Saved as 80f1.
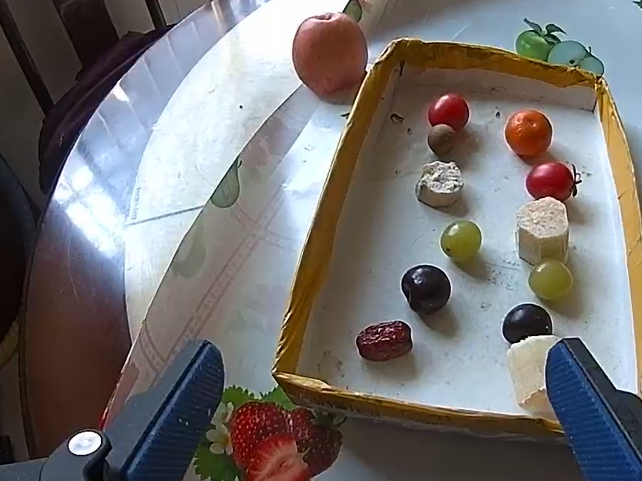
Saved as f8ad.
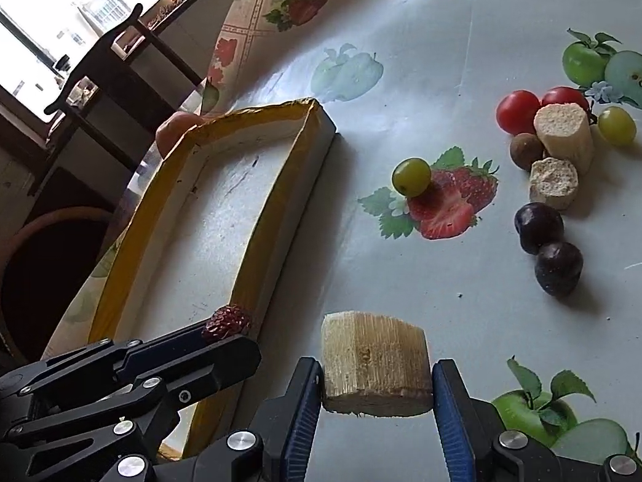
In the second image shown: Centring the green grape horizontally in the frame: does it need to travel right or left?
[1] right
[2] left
2
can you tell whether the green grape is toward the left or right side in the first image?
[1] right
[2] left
1
